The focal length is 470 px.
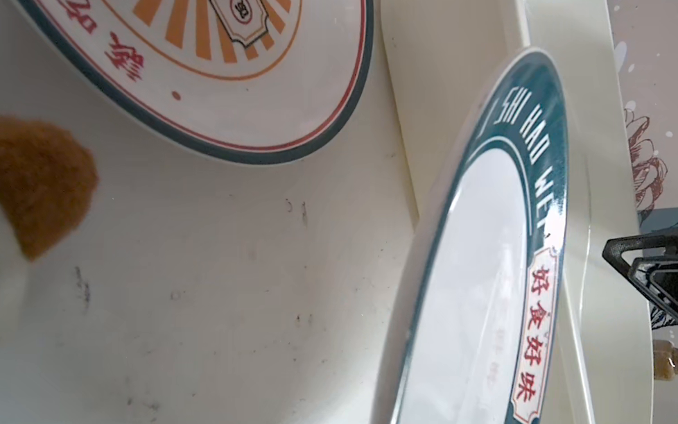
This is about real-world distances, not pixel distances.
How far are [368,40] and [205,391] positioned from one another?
0.558 ft

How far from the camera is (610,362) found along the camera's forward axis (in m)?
0.483

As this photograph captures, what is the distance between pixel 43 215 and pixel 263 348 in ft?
0.342

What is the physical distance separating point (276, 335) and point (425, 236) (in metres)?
0.124

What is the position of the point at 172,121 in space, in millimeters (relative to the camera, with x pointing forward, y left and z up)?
(151, 52, 27)

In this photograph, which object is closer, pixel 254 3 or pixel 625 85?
pixel 254 3

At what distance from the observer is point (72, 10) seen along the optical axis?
137 millimetres

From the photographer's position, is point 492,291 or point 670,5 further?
point 670,5

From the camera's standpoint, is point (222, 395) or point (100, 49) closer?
point (100, 49)

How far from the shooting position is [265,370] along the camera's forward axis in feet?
0.635

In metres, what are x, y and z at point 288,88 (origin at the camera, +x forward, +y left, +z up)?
(0.208, 0.022, 0.051)

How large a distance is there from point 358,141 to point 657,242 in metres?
0.269

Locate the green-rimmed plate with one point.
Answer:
[454, 348]

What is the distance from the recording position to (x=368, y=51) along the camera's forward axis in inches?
9.39

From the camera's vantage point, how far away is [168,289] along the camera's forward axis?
0.535 feet

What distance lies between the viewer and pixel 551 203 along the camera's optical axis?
7.51 inches

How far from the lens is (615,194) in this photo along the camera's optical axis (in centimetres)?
46.6

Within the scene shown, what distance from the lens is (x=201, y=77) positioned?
175 mm
